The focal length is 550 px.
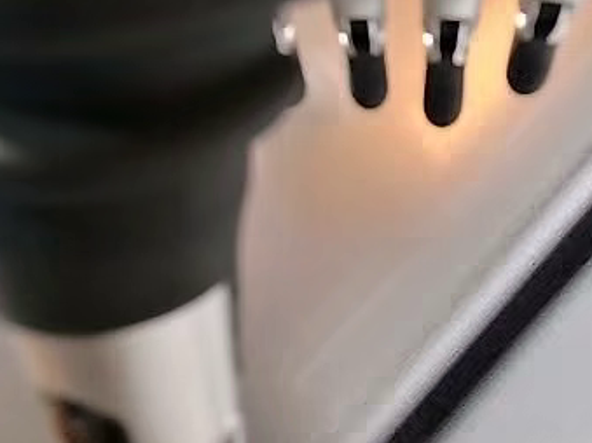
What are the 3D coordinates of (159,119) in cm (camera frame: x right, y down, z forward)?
(-1.7, -1.3, 7.2)

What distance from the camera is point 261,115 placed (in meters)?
0.078

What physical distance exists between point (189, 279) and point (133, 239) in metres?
0.014

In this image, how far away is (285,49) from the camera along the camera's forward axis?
76mm

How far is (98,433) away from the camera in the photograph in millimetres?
122

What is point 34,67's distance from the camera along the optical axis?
6.4cm

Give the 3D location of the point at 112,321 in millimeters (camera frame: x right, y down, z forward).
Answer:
(-31, 18, 101)

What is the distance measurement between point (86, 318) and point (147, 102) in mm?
47

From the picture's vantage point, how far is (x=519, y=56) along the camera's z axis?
0.518 feet

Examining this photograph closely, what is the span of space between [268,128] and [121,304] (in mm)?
41

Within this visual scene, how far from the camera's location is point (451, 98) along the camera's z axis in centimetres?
17.6

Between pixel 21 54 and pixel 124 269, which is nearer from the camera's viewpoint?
pixel 21 54

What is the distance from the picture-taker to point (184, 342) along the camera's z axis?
0.109 m

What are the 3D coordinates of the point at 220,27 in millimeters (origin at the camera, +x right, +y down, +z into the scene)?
(-8, -22, 64)

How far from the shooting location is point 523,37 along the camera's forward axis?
0.494 feet

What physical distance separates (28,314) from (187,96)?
0.055m

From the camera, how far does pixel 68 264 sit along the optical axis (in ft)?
0.298

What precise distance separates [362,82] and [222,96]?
0.347ft
